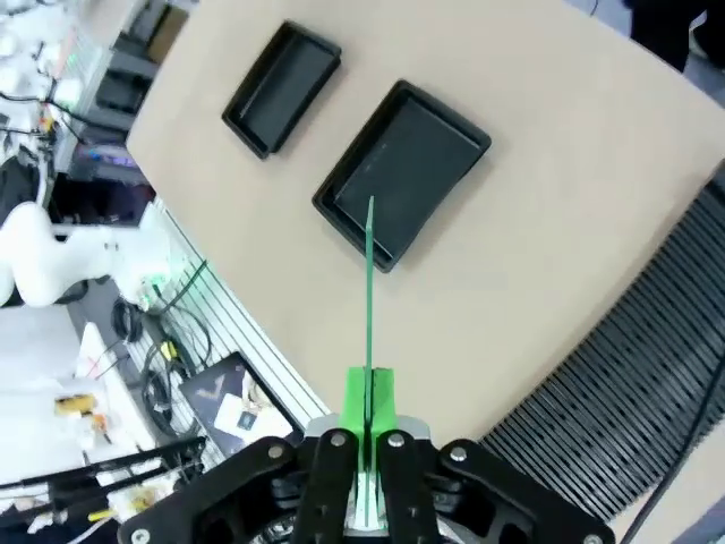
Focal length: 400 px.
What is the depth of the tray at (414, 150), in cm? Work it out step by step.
Real size ≈ 19.1 cm
Opposite edges: (346, 236), (448, 107)
Size in pixels = √((448 - 346)² + (236 - 107)²) = 164 px
Distance = focal length · real size / size in pixels = 400 · 19.1 / 164 = 46.6 cm
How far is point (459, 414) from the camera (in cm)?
44.1
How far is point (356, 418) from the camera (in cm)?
11.8
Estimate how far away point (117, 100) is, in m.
1.884
